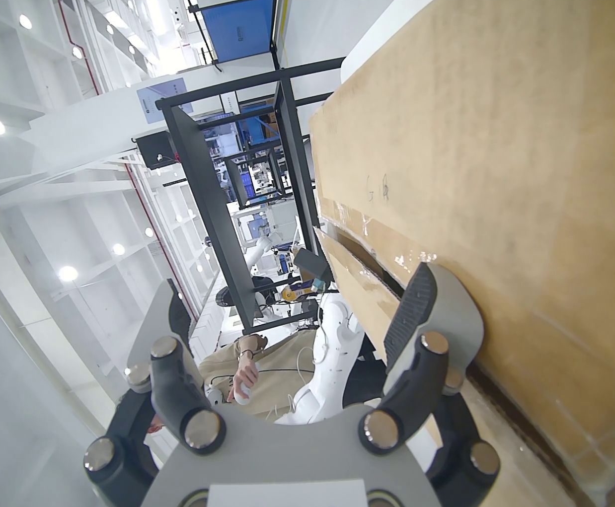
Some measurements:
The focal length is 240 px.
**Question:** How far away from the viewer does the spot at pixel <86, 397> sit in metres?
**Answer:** Approximately 3.19 m.

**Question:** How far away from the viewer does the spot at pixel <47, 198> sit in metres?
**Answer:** Approximately 3.15 m.

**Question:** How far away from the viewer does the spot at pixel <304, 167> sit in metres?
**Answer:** Approximately 0.75 m.

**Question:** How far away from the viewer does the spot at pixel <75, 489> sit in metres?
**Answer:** Approximately 2.67 m.

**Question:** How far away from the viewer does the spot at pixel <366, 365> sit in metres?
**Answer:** Approximately 0.93 m.

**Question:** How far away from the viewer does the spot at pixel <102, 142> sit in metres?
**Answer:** Approximately 3.12 m.

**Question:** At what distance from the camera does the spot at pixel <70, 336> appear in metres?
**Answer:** Approximately 3.07 m.

